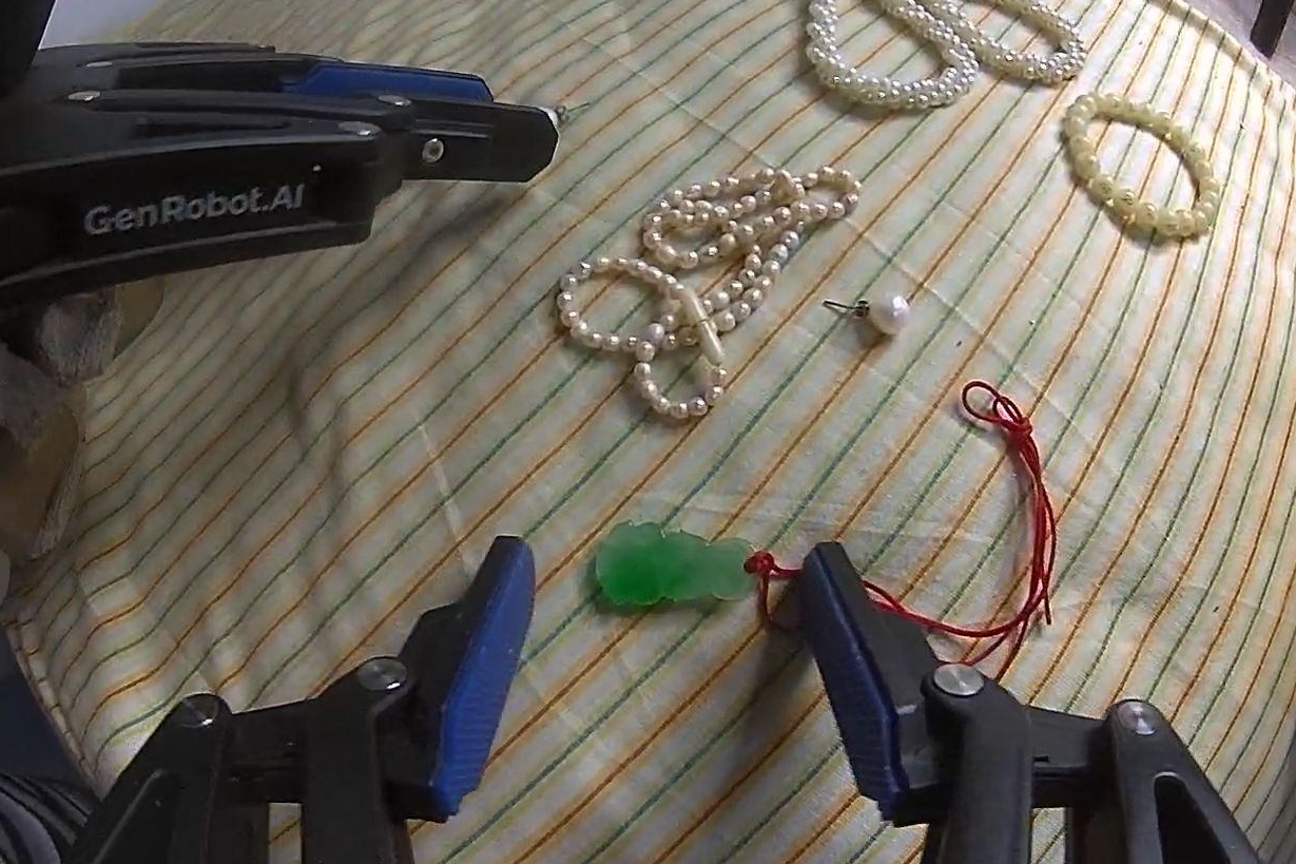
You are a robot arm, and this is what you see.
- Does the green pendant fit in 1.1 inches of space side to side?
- yes
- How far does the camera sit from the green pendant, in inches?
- 4.9 inches
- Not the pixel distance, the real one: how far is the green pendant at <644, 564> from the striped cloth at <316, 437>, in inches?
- 3.4 inches
